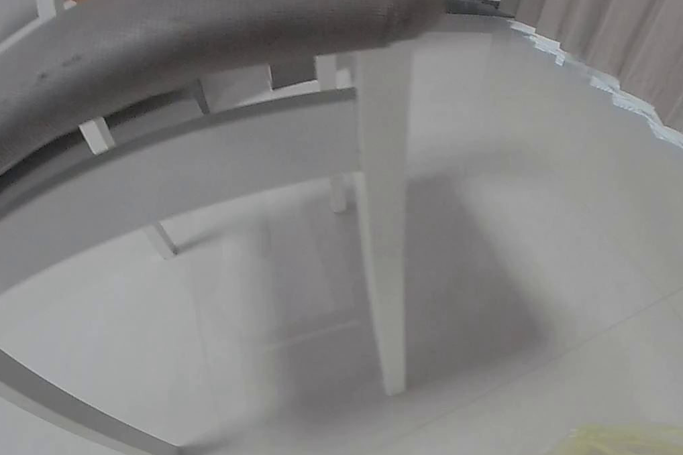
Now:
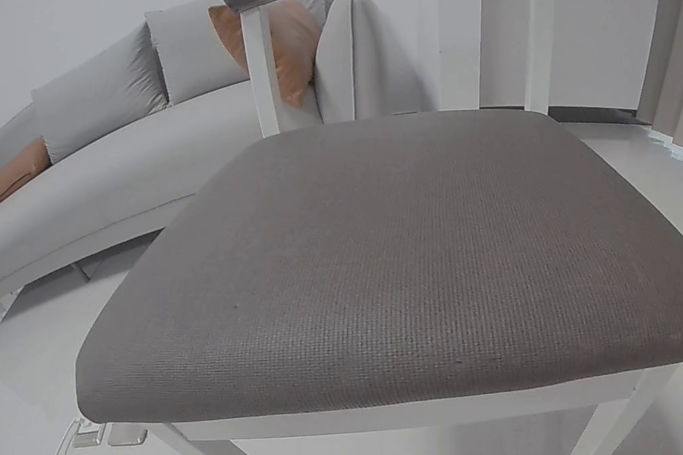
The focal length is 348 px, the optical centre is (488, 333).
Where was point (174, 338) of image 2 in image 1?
out of view
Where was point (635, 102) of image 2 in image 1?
out of view
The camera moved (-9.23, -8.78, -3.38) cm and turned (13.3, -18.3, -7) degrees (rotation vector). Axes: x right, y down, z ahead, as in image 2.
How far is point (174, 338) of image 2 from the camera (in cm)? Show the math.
Match in image 1: out of view, so can't triangulate
Estimated depth ~ 13.4 cm
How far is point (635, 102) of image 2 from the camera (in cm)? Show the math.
Match in image 1: out of view, so can't triangulate
Estimated depth ~ 166.7 cm
